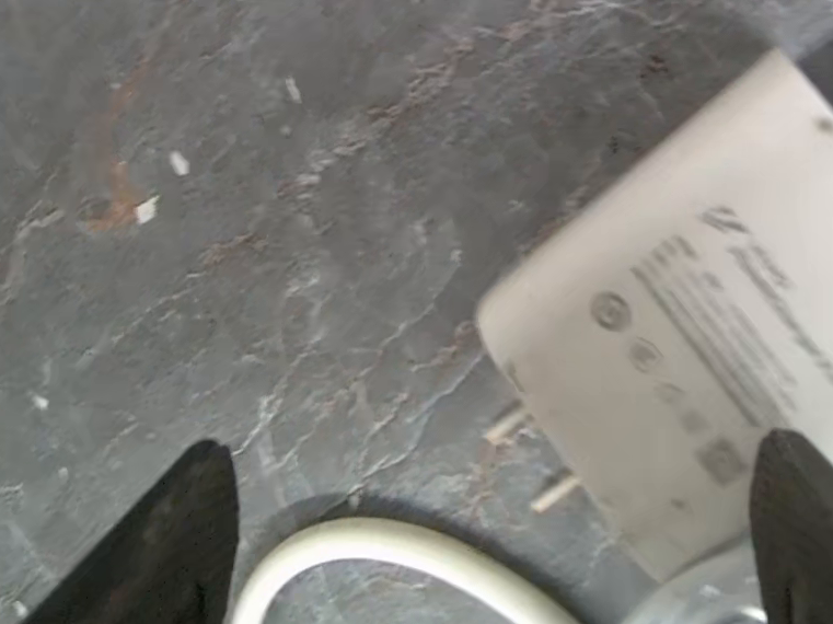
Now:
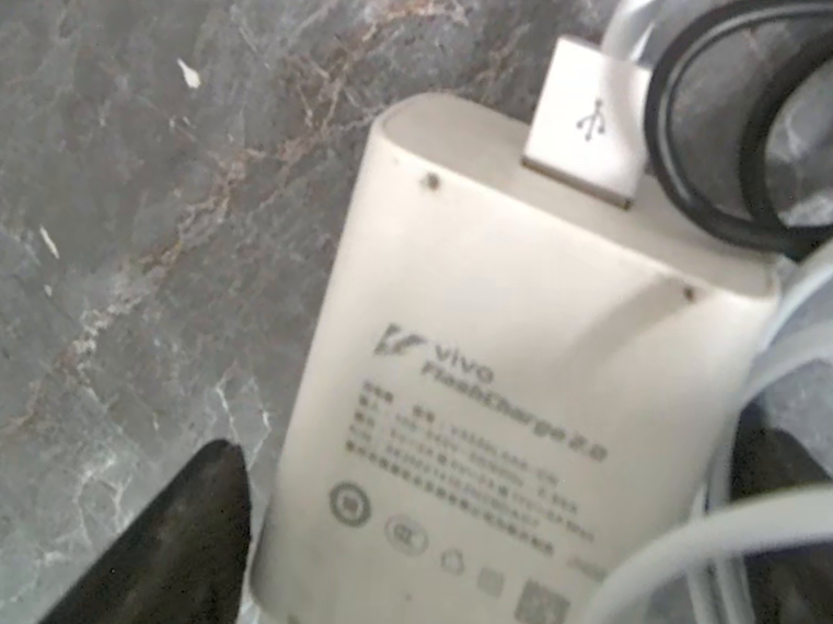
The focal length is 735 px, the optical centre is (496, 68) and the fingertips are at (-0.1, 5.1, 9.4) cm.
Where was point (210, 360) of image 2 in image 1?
[416, 201]
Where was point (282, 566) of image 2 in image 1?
[526, 324]
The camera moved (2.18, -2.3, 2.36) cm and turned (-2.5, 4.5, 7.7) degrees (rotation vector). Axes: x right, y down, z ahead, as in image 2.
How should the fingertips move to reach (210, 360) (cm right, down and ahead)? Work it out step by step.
In image 1: (416, 201)
Lens distortion: small
With the camera's turn undone = (416, 201) rotated by (2.5, -4.5, -7.7) degrees = (374, 183)
Disparity in y = 183 − 360 = -177 px
Pixels from centre = 183 − 68 = 115 px
Depth = (focal length × move down − pixels from centre × move ahead) ÷ disparity = (735 × (-2.3) − 115 × 2.36) ÷ (-177) = (-1690.5 − 271.4) ÷ (-177) = -1961.9 ÷ (-177) = 11.1 cm
Right of the camera ≈ -4.3 cm
Down from the camera ≈ 4.1 cm
Offset = (right, down, depth) − fingertips = (-4.3, 4.1, 11.1) − (-0.1, 5.1, 9.4) = (-4.2, -1.0, 1.7) cm
Between the fingers? no
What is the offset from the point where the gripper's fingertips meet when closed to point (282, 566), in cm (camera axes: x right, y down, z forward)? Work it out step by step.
In image 1: (526, 324)
Lens distortion: small
With the camera's turn undone = (526, 324) rotated by (2.5, -4.5, -7.7) degrees = (500, 286)
Disparity in y = 286 − 566 = -280 px
Pixels from centre = 286 − 68 = 218 px
Depth = (focal length × move down − pixels from centre × move ahead) ÷ disparity = (735 × (-2.3) − 218 × 2.36) ÷ (-280) = (-1690.5 − 514.48) ÷ (-280) = -2204.98 ÷ (-280) = 7.9 cm
Right of the camera ≈ -2.3 cm
Down from the camera ≈ 5.0 cm
Offset = (right, down, depth) − fingertips = (-2.3, 5.0, 7.9) − (-0.1, 5.1, 9.4) = (-2.2, -0.1, -1.5) cm
Between the fingers? maybe
